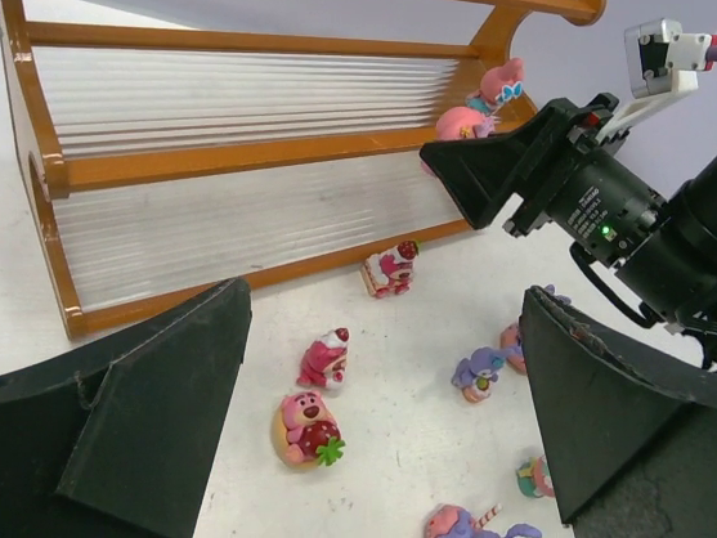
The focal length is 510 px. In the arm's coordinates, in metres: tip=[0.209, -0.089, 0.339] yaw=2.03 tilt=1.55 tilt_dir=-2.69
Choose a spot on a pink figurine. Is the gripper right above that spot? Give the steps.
Pink figurine: pixel (386, 272)
Where the gripper would land: (198, 493)
Gap right in the picture ≈ 0.133 m
Gap up in the picture ≈ 0.221 m
Picture right, in the arm's axes = (cos(yaw), sin(yaw)) = (cos(2.03), sin(2.03)) = (-0.443, 0.896)
Picture up, in the arm's axes = (-sin(yaw), cos(yaw)) = (-0.896, -0.443)
Move = gap right × picture right + gap up × picture up = 0.133 × (-0.443, 0.896) + 0.221 × (-0.896, -0.443) = (-0.257, 0.021) m
New position = tip + move = (0.209, -0.089) + (-0.257, 0.021) = (-0.048, -0.068) m
Distance to move = √((-0.257)² + 0.021²) = 0.258 m
Lined up (within 0.02 m)? 0.258 ≥ 0.02, so no
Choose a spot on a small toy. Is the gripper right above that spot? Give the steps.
Small toy: pixel (307, 439)
Where the gripper would land: (198, 493)
Gap right in the picture ≈ 0.067 m
Gap up in the picture ≈ 0.039 m
Picture right, in the arm's axes = (cos(yaw), sin(yaw)) = (cos(2.03), sin(2.03)) = (-0.443, 0.896)
Picture up, in the arm's axes = (-sin(yaw), cos(yaw)) = (-0.896, -0.443)
Move = gap right × picture right + gap up × picture up = 0.067 × (-0.443, 0.896) + 0.039 × (-0.896, -0.443) = (-0.065, 0.043) m
New position = tip + move = (0.209, -0.089) + (-0.065, 0.043) = (0.144, -0.046) m
Distance to move = √((-0.065)² + 0.043²) = 0.078 m
Lined up (within 0.02 m)? 0.078 ≥ 0.02, so no
